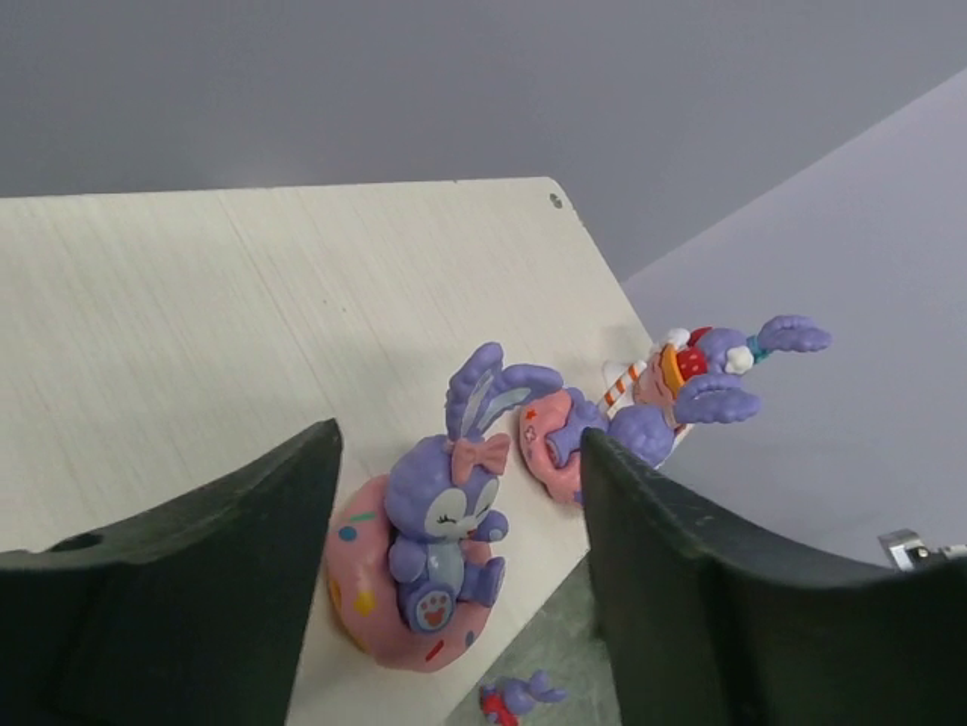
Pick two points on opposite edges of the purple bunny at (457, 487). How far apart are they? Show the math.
Real span ≈ 8.3 cm
Edge pixels: (414, 629), (501, 347)
Apparent span = √((501 − 414)² + (629 − 347)²) = 295 px
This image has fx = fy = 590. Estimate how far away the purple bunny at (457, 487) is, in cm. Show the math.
Depth = focal length × real span / apparent span = 590 × 8.3 / 295 = 16.6 cm
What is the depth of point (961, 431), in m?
0.681
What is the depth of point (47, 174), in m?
0.404
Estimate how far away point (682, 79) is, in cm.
53.2
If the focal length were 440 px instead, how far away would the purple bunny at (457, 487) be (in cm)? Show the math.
Depth = focal length × real span / apparent span = 440 × 8.3 / 295 = 12.4 cm
